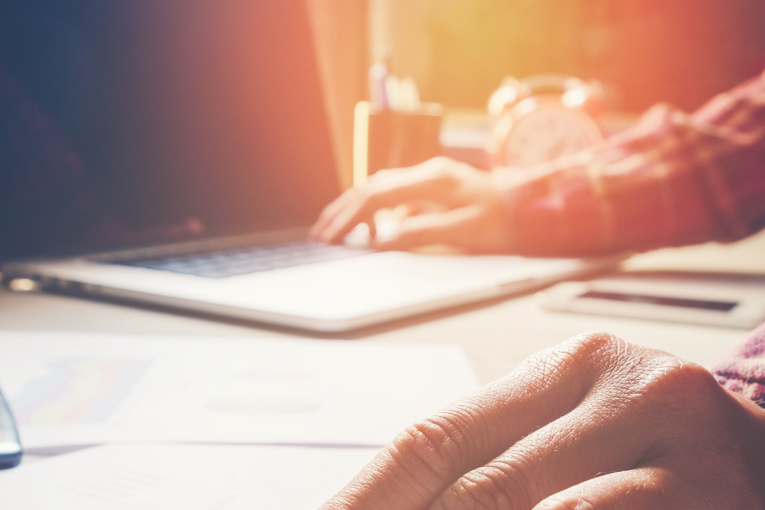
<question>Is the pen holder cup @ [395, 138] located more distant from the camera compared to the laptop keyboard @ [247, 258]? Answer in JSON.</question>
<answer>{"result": true}</answer>
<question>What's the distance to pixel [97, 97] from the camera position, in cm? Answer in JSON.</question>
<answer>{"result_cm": 70.8}</answer>
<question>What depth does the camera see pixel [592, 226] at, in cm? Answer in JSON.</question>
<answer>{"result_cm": 79.4}</answer>
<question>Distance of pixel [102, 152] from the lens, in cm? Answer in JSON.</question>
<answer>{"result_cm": 71.6}</answer>
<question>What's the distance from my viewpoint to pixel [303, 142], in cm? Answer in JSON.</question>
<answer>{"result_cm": 87.8}</answer>
